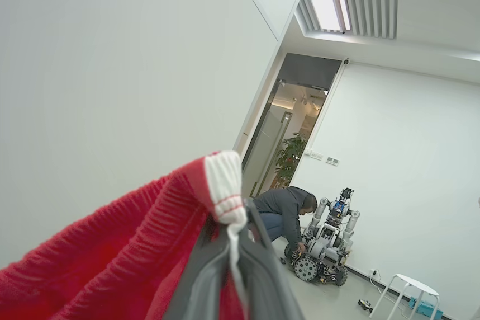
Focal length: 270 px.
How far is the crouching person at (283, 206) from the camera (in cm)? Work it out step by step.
Actual size ≈ 55.6 cm
Opposite edges: (276, 239), (288, 187)
Apparent size = √((288 - 276)² + (239 - 187)²) = 53 px
Depth = focal length × actual size / apparent size = 270 × 55.6 / 53 = 283.2 cm
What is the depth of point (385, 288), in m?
3.297
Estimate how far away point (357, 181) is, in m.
3.866
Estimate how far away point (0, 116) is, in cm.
46.7
